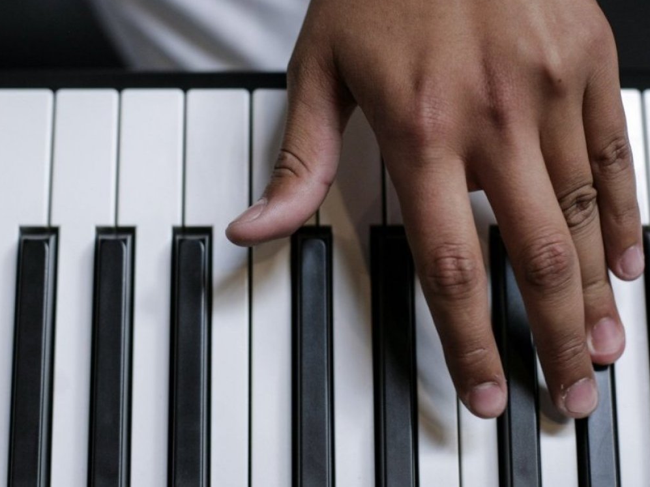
how long is the thing, the black key near (394, 356)
Use centimetres.
=> Approximately 9.1 cm
